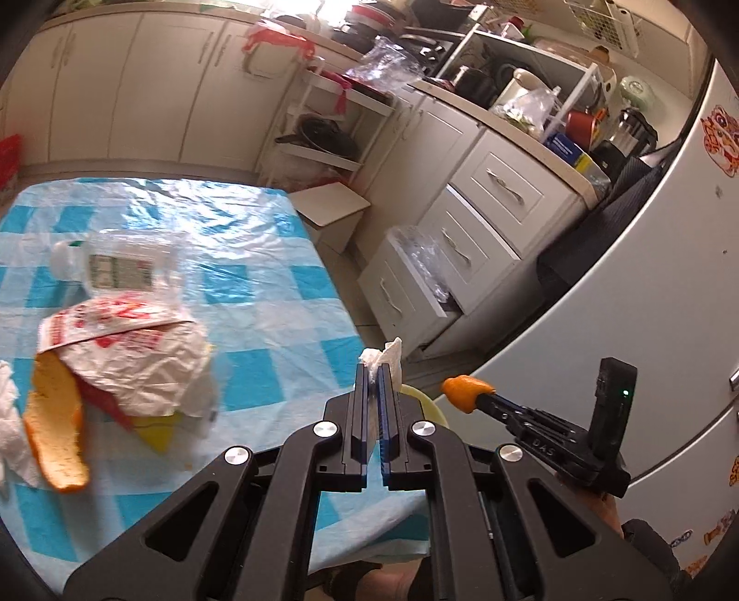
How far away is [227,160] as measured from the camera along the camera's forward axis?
41.51 inches

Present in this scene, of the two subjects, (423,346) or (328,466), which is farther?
(423,346)

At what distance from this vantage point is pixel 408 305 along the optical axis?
796 millimetres

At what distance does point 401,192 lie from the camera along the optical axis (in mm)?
952

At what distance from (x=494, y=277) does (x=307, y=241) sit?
50.2 cm

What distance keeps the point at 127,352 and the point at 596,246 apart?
0.832 metres

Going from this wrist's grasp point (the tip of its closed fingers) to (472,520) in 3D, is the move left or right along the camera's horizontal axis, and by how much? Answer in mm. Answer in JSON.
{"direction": "right", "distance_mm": 22}

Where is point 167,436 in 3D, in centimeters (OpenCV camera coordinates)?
(-14.6, 9.9, 15.2)

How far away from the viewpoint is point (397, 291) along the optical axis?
2.736ft

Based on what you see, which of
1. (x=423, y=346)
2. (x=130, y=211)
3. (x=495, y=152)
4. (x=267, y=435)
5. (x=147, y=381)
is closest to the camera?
(x=147, y=381)

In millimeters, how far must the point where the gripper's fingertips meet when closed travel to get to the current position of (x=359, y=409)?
41

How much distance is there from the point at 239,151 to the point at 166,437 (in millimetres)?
1245

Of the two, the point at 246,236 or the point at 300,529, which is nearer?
the point at 300,529

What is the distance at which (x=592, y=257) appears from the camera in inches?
20.46

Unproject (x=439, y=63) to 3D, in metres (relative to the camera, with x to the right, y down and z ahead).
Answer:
(0.333, -1.099, 0.948)

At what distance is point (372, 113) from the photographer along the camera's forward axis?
3.405 feet

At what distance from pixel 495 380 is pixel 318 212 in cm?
66.4

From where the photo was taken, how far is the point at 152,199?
29.3 cm

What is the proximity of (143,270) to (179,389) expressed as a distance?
96 millimetres

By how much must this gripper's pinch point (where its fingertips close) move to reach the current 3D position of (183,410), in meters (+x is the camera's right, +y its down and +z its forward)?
(-0.134, 0.045, 0.034)

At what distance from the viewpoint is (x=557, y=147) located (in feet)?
1.912

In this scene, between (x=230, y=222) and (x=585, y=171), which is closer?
(x=230, y=222)

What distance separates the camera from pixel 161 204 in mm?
298

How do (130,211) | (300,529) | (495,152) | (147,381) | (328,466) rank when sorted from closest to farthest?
1. (300,529)
2. (328,466)
3. (147,381)
4. (130,211)
5. (495,152)

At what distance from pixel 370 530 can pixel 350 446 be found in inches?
6.91

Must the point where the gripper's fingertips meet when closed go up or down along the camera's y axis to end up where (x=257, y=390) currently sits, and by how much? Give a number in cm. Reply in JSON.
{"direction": "down", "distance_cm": 4.3}

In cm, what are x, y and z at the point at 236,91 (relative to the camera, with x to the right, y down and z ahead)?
(-52.1, -83.0, 81.6)
